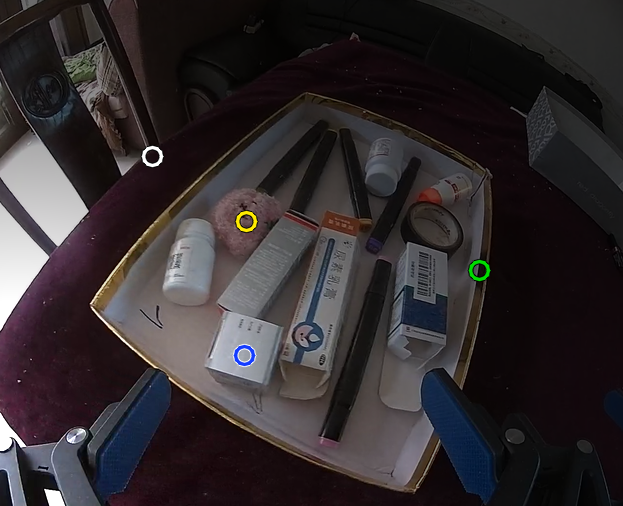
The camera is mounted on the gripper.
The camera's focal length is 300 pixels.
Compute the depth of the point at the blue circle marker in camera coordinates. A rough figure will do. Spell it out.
Six inches
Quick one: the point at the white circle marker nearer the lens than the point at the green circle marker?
No
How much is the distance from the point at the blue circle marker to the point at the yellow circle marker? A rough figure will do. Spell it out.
Four inches
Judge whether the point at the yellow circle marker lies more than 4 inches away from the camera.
Yes
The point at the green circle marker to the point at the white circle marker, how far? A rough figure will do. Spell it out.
Thirteen inches
